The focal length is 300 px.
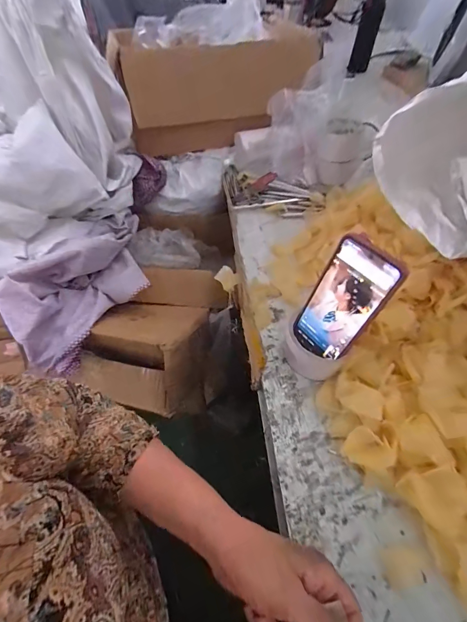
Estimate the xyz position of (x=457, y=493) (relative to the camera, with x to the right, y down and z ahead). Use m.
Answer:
(0.216, 0.177, 0.285)

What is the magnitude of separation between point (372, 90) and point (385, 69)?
11.6 cm

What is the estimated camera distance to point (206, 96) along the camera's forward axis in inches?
26.04

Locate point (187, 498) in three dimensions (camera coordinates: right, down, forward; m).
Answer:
(-0.039, 0.159, 0.241)

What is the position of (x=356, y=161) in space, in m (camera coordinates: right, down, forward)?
(0.251, -0.303, 0.631)

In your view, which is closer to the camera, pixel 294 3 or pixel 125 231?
pixel 125 231

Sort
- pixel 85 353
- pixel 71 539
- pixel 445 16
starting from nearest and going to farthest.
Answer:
pixel 71 539, pixel 85 353, pixel 445 16

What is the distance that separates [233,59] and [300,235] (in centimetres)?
38.2

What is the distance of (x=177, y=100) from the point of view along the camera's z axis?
0.654 m

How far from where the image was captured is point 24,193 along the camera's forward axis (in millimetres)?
506

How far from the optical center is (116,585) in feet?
0.702

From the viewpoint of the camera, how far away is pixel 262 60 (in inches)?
24.86

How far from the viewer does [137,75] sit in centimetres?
58.1

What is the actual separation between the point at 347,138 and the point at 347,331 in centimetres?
45.3

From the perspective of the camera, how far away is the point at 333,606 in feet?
0.698

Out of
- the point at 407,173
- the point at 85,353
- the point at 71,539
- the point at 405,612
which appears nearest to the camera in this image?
the point at 71,539

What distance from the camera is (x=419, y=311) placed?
16.52 inches

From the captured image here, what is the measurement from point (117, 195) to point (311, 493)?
63.0cm

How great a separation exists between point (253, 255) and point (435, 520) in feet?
1.379

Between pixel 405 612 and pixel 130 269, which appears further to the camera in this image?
pixel 130 269

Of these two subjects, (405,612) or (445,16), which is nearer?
(405,612)

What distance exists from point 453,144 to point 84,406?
600 mm

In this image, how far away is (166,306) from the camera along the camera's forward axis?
69.4 centimetres
